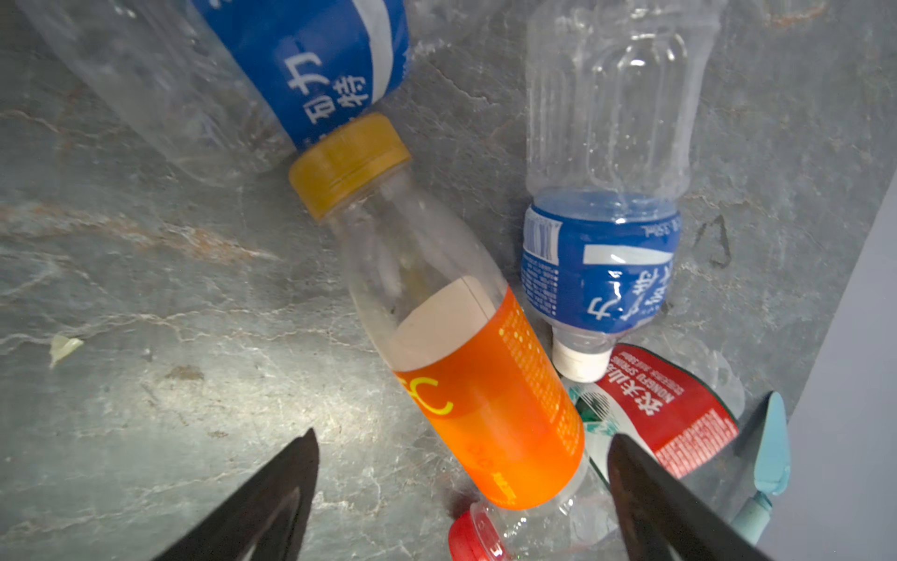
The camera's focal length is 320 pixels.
Suppose the image is rotated 180 degrees. Which of the blue-labelled bottle seen at 615,55 or the pale-blue trowel seen at 773,452 would end up nearer the bottom edge?
(1) the pale-blue trowel
(2) the blue-labelled bottle
2
Taking the top-left corner as the origin, which would have the maximum y pixel coordinate, the pale-blue trowel seen at 773,452 or the blue-labelled bottle seen at 615,55?
(1) the pale-blue trowel
(2) the blue-labelled bottle
1
Which way should a virtual pan shift the view, left or right, so that the pale-blue trowel seen at 773,452 drifts toward the centre?
(1) right
(2) left
1
If the camera had to dodge the blue-labelled bottle seen at 615,55, which way should it dodge, right or left?
(1) right
(2) left
2
